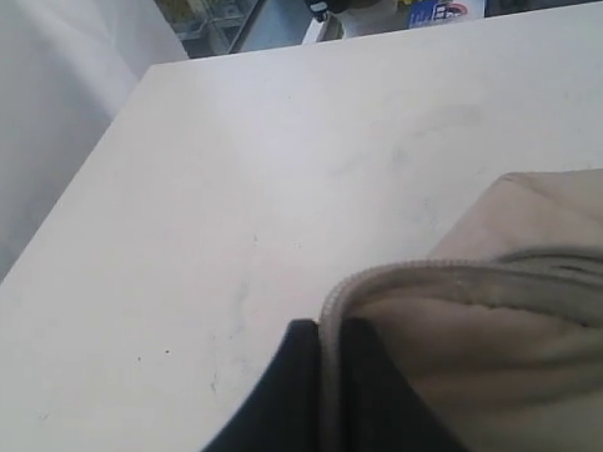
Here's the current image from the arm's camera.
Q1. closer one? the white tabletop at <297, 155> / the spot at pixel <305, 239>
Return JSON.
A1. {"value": "spot at pixel <305, 239>"}

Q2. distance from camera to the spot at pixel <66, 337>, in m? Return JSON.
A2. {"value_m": 0.51}

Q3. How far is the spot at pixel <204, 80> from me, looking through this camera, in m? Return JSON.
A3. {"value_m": 0.74}

